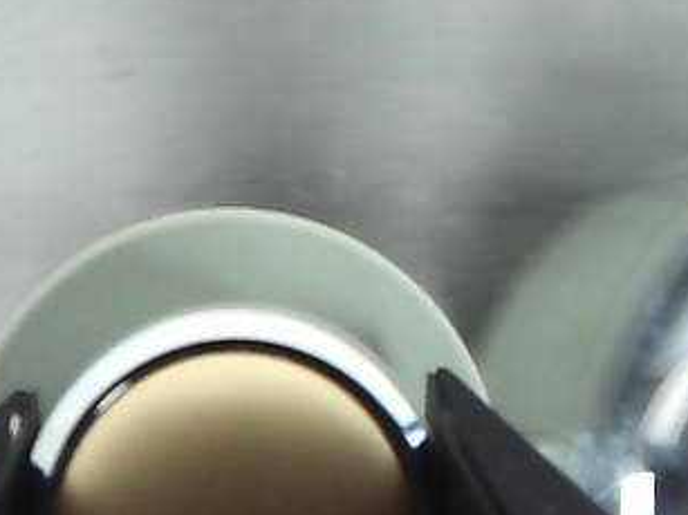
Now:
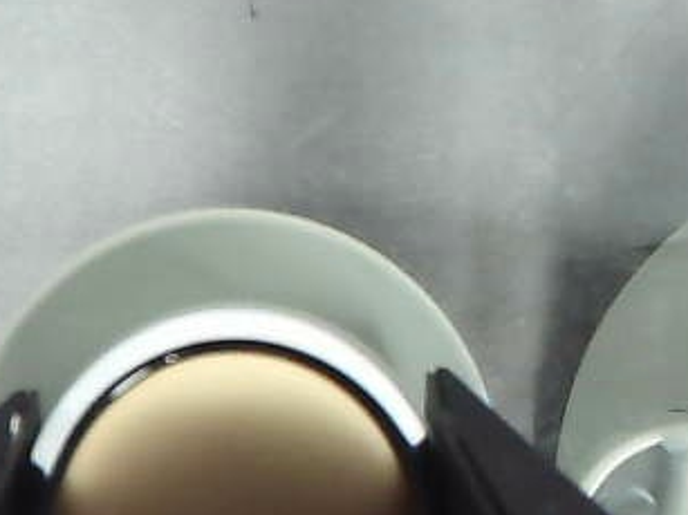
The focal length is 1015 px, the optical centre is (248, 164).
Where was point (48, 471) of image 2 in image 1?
on the gripper
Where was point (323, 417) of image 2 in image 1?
moved
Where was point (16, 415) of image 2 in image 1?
on the gripper
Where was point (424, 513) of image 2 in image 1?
on the gripper
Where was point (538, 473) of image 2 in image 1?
on the gripper
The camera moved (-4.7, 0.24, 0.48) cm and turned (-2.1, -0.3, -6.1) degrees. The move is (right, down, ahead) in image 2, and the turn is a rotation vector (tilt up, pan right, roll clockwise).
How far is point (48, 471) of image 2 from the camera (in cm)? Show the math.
Same point in image 1: it moves with the camera, so can't triangulate
Depth ≈ 10.7 cm
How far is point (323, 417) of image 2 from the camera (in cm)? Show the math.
Same point in image 1: it moved, so can't triangulate
Depth ≈ 10.7 cm
